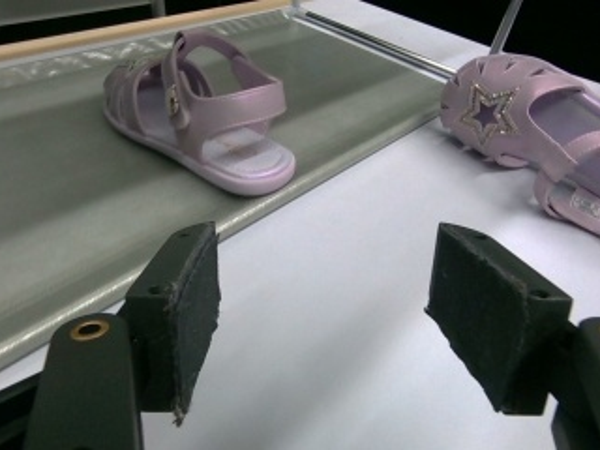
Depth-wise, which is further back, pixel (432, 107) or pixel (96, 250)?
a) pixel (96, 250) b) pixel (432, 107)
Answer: b
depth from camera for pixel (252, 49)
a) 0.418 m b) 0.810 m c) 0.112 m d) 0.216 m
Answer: a
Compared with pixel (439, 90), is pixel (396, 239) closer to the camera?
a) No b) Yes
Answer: b
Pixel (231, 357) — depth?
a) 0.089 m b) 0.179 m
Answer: b
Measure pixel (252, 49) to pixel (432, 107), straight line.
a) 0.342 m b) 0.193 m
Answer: b
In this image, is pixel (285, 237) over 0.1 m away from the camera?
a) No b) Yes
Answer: b
